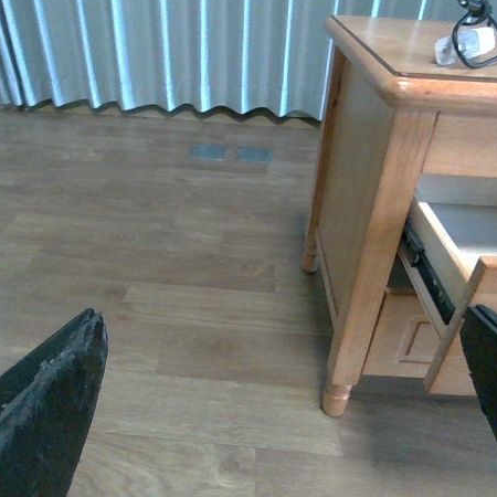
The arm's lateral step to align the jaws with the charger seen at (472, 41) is 19.9 cm to the right.
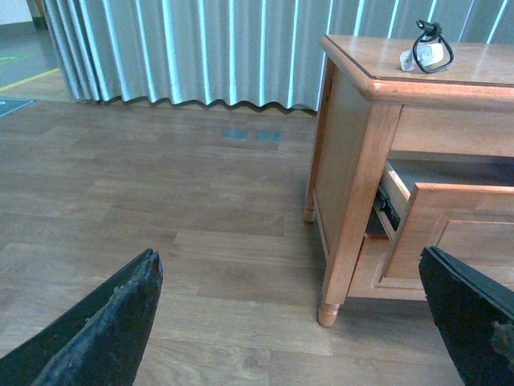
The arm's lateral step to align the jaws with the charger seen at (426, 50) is 19.7 cm to the right.
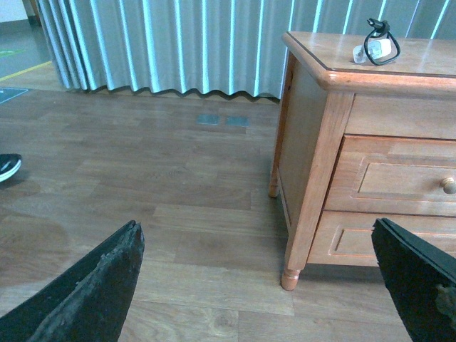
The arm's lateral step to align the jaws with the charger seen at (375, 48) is 19.4 cm to the right.
